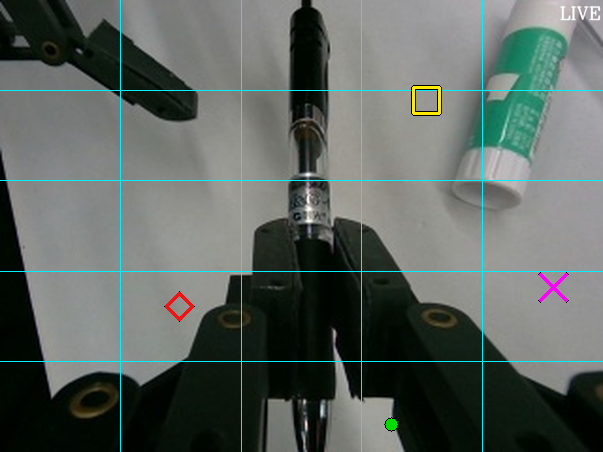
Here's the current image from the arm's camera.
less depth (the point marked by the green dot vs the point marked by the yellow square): The point marked by the green dot.
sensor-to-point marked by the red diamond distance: 171 millimeters.
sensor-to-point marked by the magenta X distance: 170 millimeters.
